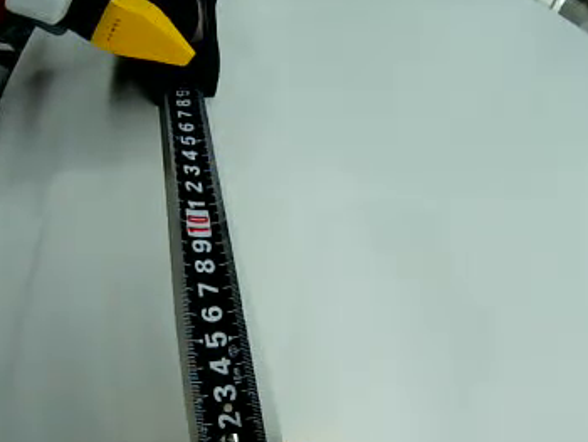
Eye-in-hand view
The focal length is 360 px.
[INFO] closer to camera (point column 479, row 217 vs point column 54, row 301): point column 54, row 301
[INFO] point column 370, row 103 camera depth: 20.1cm
[INFO] point column 281, row 202 depth (from camera): 16.2cm
[INFO] more distant: point column 409, row 4 or the blade at column 210, row 301: point column 409, row 4
